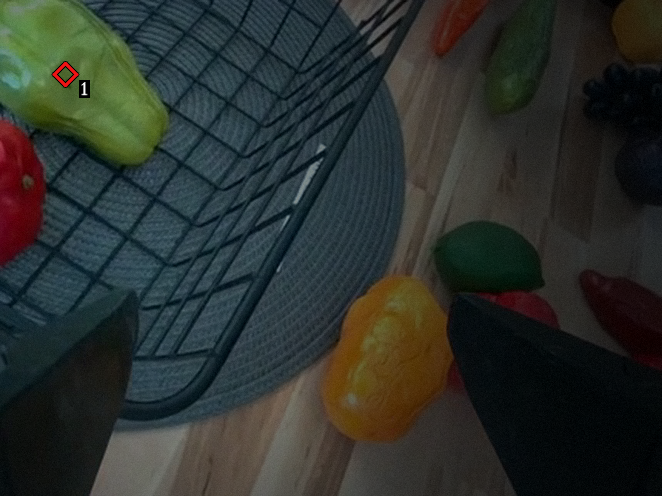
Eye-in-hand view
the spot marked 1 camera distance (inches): 9.4
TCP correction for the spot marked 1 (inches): left 4.1; up 1.7
